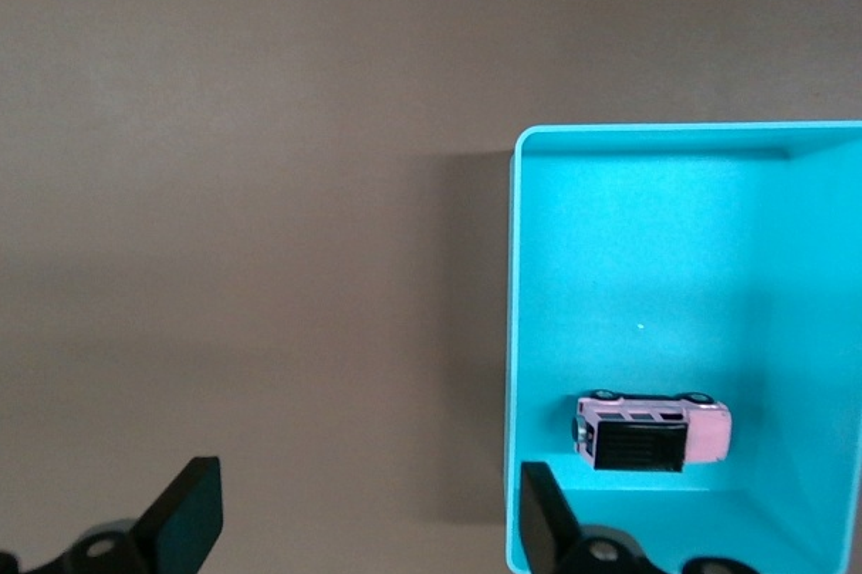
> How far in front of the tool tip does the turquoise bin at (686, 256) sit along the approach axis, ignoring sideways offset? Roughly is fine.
Still 0.29 metres.
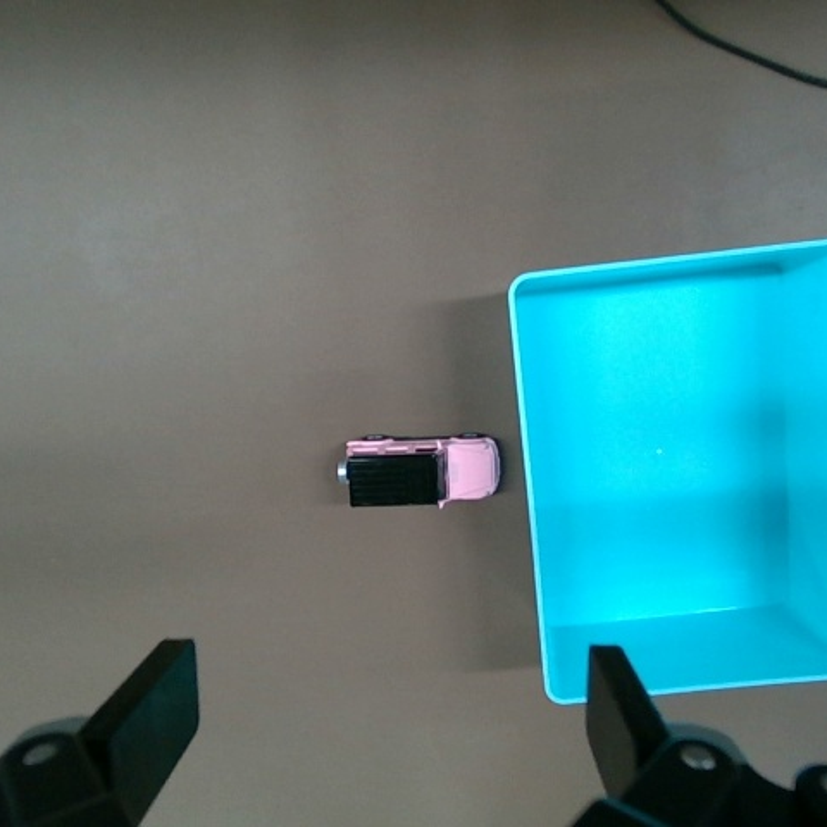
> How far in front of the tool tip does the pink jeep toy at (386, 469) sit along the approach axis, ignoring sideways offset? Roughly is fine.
Still 0.37 metres.
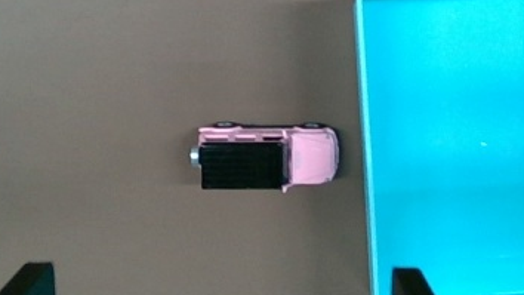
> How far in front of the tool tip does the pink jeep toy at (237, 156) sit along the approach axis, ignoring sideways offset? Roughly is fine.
Still 0.33 metres.
